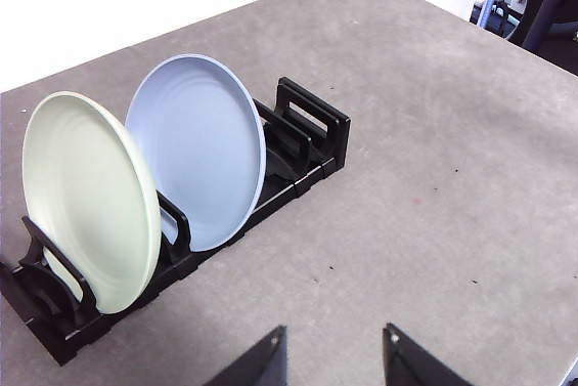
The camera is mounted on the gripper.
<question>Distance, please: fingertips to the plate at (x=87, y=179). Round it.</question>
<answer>approx. 40 cm</answer>
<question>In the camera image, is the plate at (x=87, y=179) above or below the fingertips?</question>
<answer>above</answer>
